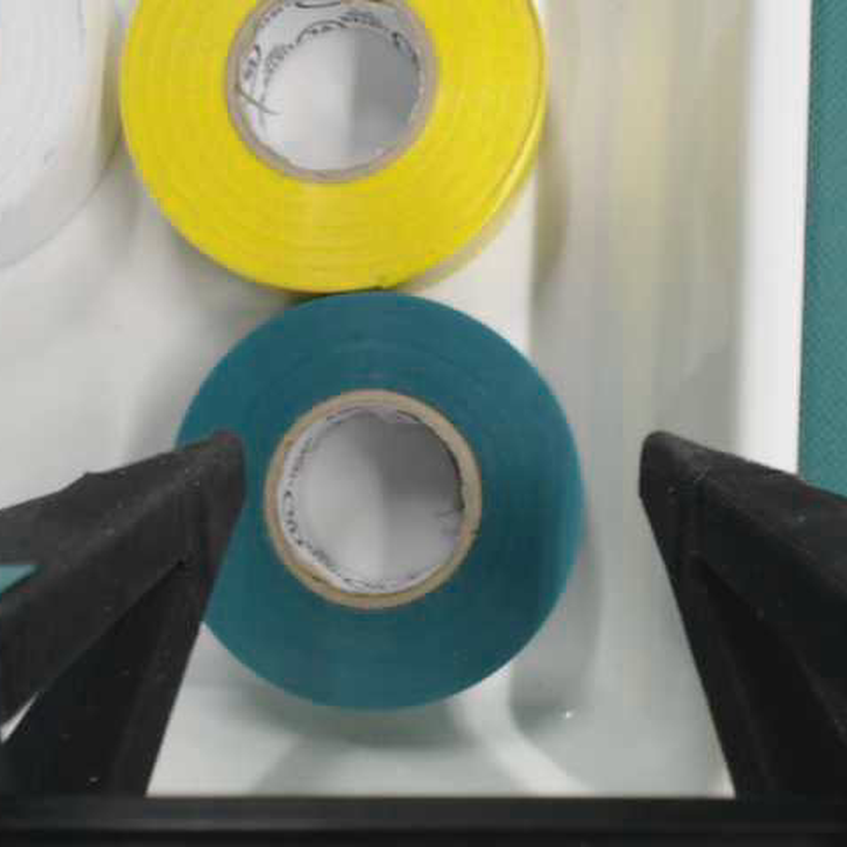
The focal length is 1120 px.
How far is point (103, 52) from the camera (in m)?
0.20
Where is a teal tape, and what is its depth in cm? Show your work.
Location: (337, 653)
Endpoints: (355, 296), (418, 702)
Apparent size = √((418 − 355)² + (702 − 296)²) = 411 px
Actual size ≈ 6.9 cm
Distance = focal length × actual size ÷ apparent size = 1120 × 6.9 ÷ 411 = 18.8 cm
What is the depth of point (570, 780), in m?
0.19
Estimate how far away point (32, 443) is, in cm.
21.5
